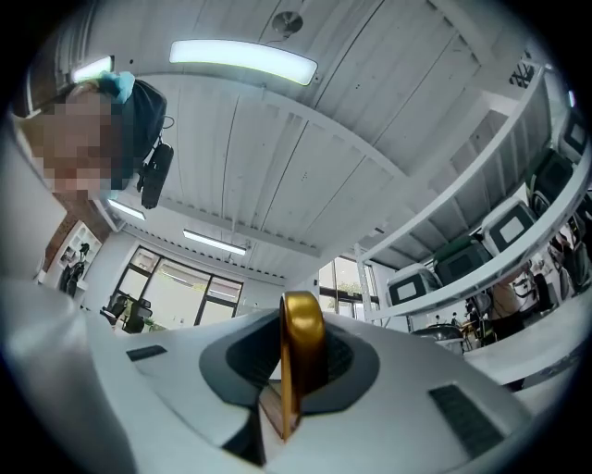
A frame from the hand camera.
Give me the range from the camera to the spot at [299, 135].
Options: 0.37 m | 0.66 m | 0.20 m | 1.20 m
Answer: 1.20 m
depth of the spot at [362, 128]
Options: 2.23 m | 1.09 m | 9.41 m | 4.58 m
Answer: 1.09 m
Between the spot at [302, 245] and the spot at [362, 128], what's the distance?
Options: 1.95 m | 0.93 m
Answer: 1.95 m
Judging from the image, how far is the spot at [291, 236] from the spot at [355, 289]?
Options: 6.47 m | 3.46 m
Answer: 3.46 m
